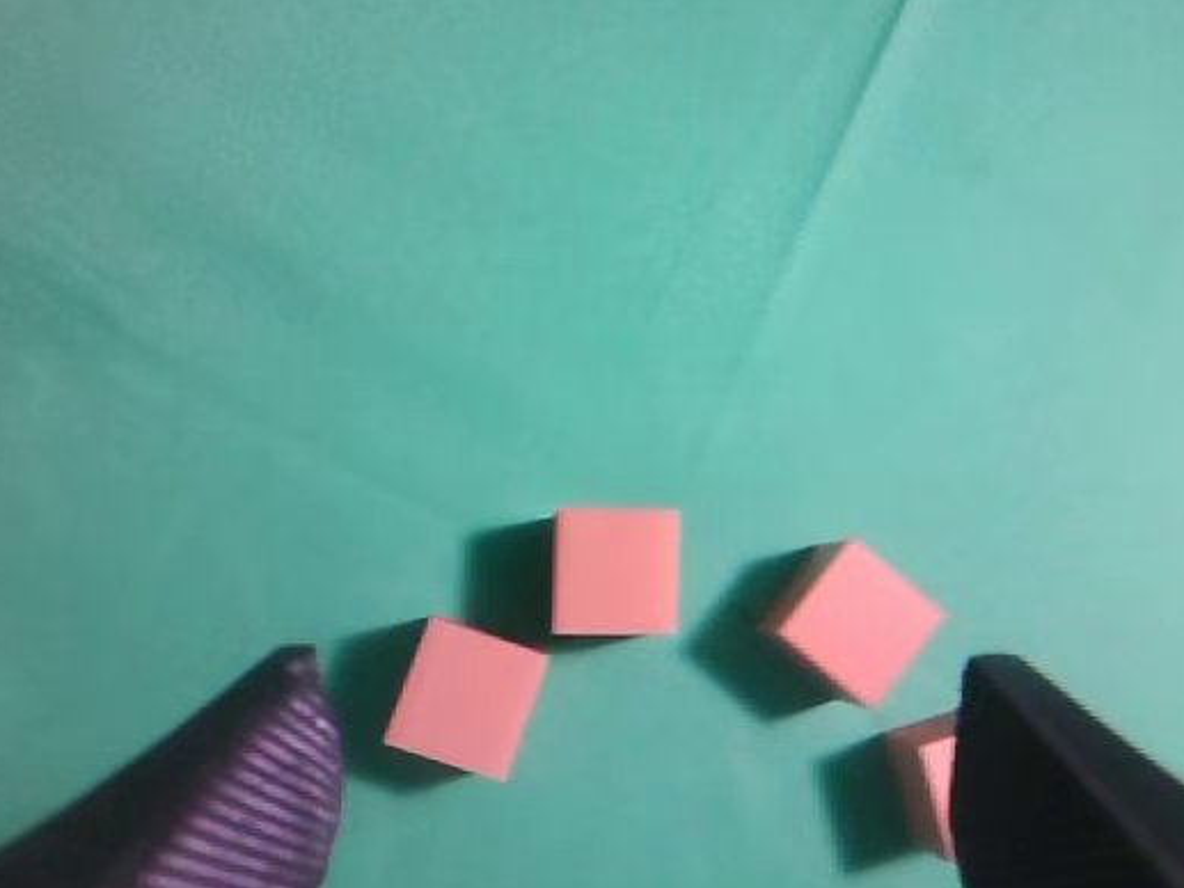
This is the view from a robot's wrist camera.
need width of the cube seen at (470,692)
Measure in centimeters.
approximately 3.0 centimeters
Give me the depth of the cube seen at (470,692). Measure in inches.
approximately 10.5 inches
